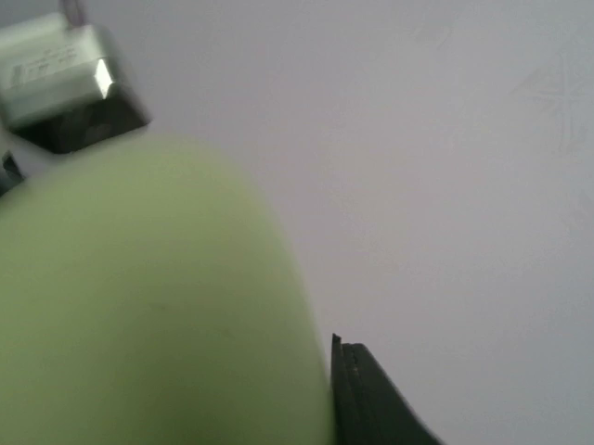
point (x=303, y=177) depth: 48.2cm
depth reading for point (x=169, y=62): 51.8cm
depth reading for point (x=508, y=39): 43.8cm
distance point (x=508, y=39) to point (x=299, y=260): 34.4cm
